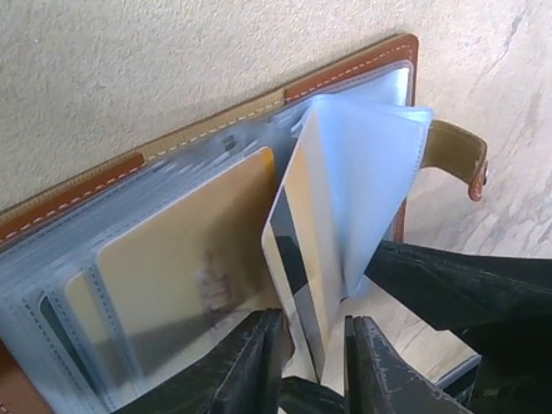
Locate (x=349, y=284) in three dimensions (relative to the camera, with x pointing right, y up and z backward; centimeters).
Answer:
(2.8, -2.9, -20.1)

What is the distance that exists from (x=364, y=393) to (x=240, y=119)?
8.8cm

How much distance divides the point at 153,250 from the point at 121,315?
17mm

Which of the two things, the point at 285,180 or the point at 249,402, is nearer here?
the point at 249,402

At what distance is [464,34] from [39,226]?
0.165 meters

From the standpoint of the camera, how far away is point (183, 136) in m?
0.143

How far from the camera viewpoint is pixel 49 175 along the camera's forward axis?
12.6 cm

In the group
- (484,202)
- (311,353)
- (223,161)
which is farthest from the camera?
(484,202)

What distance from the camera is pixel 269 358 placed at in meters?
0.119

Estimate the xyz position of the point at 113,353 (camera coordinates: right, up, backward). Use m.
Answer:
(-0.038, -0.035, -0.133)

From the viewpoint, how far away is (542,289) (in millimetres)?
174

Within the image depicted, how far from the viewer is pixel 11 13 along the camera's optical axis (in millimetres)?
108

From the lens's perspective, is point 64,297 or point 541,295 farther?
point 541,295

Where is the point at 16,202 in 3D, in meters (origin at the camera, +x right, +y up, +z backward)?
(-0.055, 0.001, -0.123)

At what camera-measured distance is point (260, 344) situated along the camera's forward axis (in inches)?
4.53

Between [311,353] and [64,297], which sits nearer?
[64,297]

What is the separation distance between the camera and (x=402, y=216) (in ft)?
0.750

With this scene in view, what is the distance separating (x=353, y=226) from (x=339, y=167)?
0.079ft

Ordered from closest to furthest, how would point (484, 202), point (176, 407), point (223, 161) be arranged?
point (176, 407), point (223, 161), point (484, 202)

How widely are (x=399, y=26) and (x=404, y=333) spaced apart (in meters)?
0.173

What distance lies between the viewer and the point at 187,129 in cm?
14.3

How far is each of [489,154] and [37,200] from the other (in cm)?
21.5

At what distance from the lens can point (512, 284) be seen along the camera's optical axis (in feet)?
0.585
